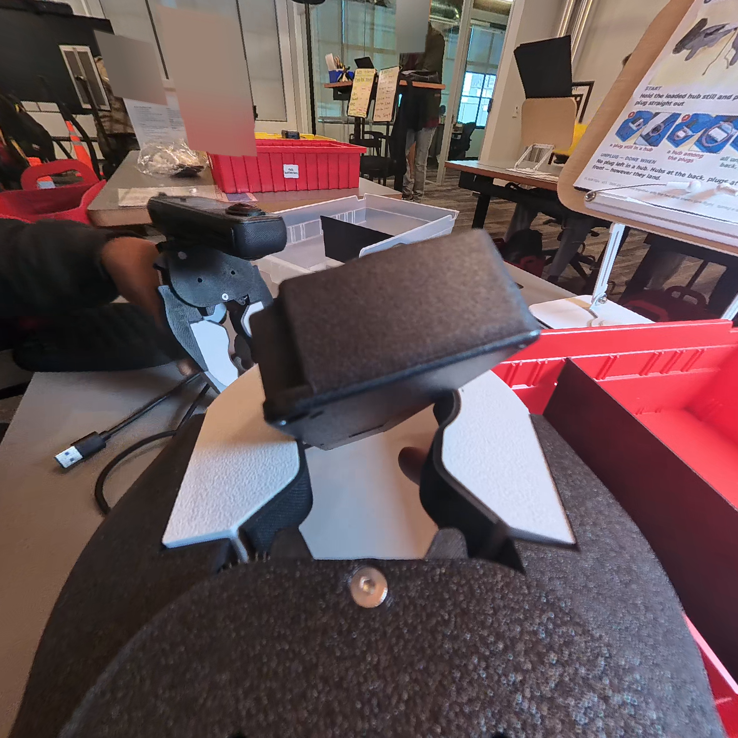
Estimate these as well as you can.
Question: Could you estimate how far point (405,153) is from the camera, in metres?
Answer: 3.249 m

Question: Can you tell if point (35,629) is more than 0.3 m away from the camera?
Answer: no

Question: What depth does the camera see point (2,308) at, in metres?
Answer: 0.276 m

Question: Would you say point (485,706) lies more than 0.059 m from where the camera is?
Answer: no

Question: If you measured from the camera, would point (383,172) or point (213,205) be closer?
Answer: point (213,205)

